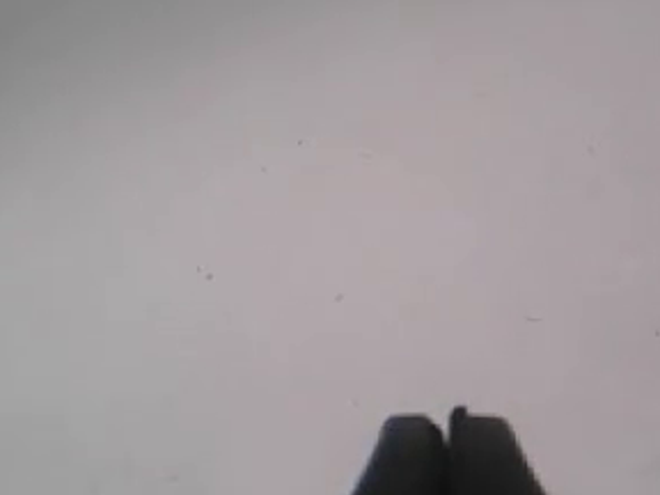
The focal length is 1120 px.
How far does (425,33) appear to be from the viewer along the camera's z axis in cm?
52.0

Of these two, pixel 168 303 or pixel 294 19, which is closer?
pixel 168 303

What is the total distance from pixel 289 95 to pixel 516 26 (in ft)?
0.359

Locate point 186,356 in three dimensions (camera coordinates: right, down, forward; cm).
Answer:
(-5.3, 4.0, 43.0)

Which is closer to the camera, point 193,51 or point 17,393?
point 17,393

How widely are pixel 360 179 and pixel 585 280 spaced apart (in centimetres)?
10.6

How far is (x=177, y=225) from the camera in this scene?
472 millimetres

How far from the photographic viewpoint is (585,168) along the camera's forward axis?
451 mm

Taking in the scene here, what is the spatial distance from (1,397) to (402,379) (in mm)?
149

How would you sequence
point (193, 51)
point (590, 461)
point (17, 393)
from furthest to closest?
point (193, 51) > point (17, 393) > point (590, 461)

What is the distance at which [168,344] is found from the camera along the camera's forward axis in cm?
43.5

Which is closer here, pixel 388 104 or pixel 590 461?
pixel 590 461

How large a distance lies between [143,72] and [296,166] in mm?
103

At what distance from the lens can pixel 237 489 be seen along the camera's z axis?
1.284ft

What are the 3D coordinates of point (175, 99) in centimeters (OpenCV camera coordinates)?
(-7.0, -6.8, 52.1)

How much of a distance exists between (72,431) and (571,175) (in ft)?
0.703

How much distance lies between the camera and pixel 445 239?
0.442 metres

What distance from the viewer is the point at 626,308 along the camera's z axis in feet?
1.334

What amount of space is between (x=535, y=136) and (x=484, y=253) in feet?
0.213

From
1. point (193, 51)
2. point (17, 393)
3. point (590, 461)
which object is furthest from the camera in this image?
point (193, 51)

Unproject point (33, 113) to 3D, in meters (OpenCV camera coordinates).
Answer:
(-0.135, -0.062, 0.530)

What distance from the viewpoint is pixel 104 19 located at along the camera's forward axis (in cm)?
56.5

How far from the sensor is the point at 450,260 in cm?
43.5
